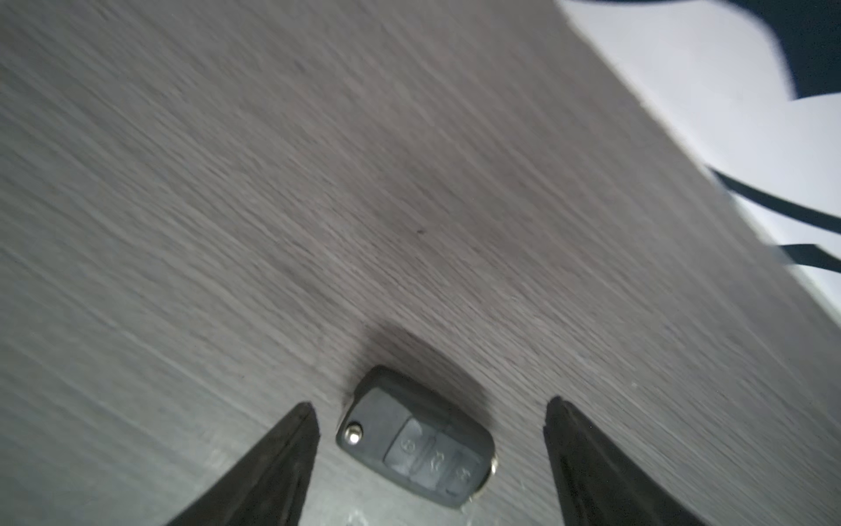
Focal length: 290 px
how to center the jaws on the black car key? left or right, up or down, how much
That's 0.8 centimetres left and 1.6 centimetres down.
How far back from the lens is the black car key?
That's 10.9 centimetres.
